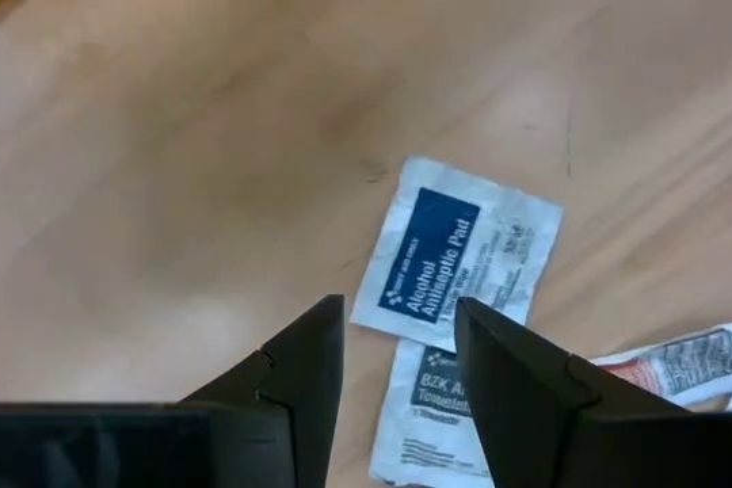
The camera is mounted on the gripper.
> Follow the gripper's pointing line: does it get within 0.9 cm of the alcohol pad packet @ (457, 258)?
no
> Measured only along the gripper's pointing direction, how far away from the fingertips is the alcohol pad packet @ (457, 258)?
1.0 in more.
